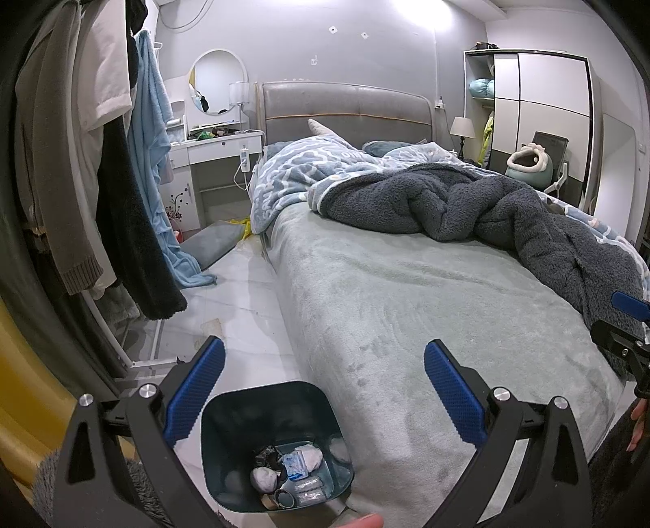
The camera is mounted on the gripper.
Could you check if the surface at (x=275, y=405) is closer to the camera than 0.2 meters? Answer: No
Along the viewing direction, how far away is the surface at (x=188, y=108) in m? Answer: Depth: 1.32 meters.
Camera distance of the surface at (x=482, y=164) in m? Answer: Estimated at 2.12 meters.
